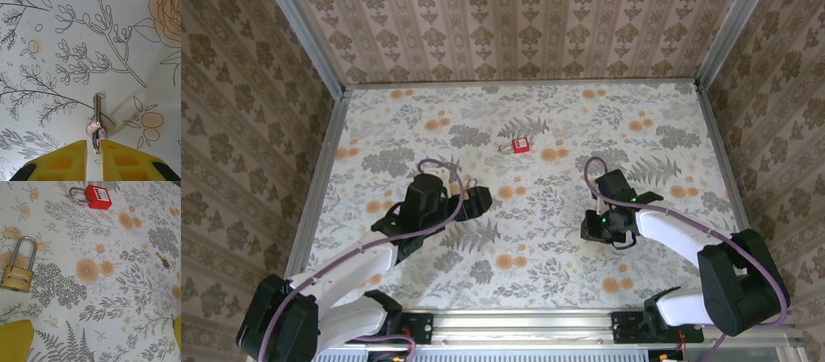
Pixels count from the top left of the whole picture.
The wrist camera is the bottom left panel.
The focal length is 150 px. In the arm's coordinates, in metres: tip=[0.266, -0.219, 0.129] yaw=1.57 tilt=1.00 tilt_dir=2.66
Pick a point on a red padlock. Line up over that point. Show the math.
Red padlock: pixel (98, 196)
Spot straight below the gripper: (48, 329)
Offset right in the image ~ 0.057 m
Offset up in the image ~ 0.232 m
Image right, in the arm's axes = (cos(yaw), sin(yaw)) = (cos(1.57), sin(1.57)) = (0.001, 1.000)
Image up, in the arm's axes = (-sin(yaw), cos(yaw)) = (-1.000, 0.001)
Move = offset right * image right + offset up * image up = 0.057 * (0.001, 1.000) + 0.232 * (-1.000, 0.001) = (-0.232, 0.057) m
Goal = tip + move = (0.266, -0.219) + (-0.232, 0.057) = (0.034, -0.162) m
Distance to move = sqrt((-0.232)**2 + 0.057**2) = 0.239 m
Lined up already (within 0.02 m)? 0.239 >= 0.02, so no
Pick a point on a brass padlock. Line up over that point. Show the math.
Brass padlock: pixel (17, 273)
Spot straight below the gripper: (48, 329)
Offset right in the image ~ -0.046 m
Offset up in the image ~ 0.059 m
Image right, in the arm's axes = (cos(yaw), sin(yaw)) = (cos(1.57), sin(1.57)) = (0.001, 1.000)
Image up, in the arm's axes = (-sin(yaw), cos(yaw)) = (-1.000, 0.001)
Move = offset right * image right + offset up * image up = -0.046 * (0.001, 1.000) + 0.059 * (-1.000, 0.001) = (-0.059, -0.046) m
Goal = tip + move = (0.266, -0.219) + (-0.059, -0.046) = (0.207, -0.265) m
Distance to move = sqrt((-0.059)**2 + (-0.046)**2) = 0.075 m
Lined up already (within 0.02 m)? 0.075 >= 0.02, so no
